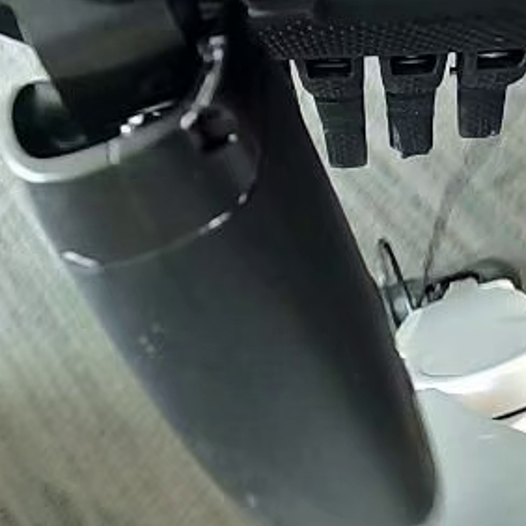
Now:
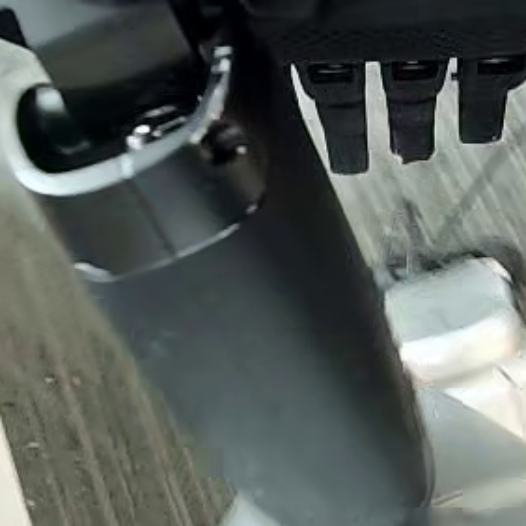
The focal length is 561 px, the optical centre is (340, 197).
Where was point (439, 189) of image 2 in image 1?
hidden
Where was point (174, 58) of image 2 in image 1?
on the gripper
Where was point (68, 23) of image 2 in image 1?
on the gripper
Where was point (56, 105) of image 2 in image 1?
on the gripper
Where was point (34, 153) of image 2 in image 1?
on the gripper
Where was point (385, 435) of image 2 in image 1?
on the gripper
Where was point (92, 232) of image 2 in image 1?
on the gripper
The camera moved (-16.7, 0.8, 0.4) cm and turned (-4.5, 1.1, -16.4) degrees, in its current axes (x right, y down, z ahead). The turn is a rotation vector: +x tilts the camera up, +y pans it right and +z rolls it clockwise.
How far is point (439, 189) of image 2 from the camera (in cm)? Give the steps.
In image 1: hidden, so can't triangulate
Depth ≈ 67.7 cm
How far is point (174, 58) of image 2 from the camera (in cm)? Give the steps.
In image 1: it moves with the camera, so can't triangulate
Depth ≈ 6.5 cm
